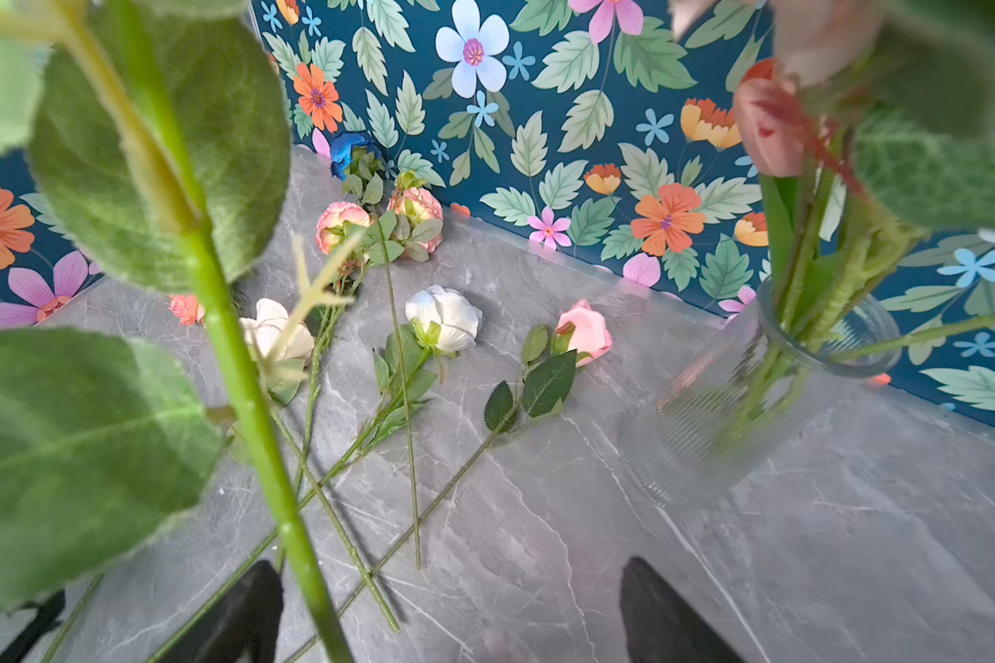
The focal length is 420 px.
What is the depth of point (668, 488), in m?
0.359
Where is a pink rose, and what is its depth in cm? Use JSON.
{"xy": [579, 320], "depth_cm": 41.8}
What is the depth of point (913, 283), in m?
0.378
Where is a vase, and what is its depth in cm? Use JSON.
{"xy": [743, 399], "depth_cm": 25.9}
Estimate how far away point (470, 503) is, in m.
0.365
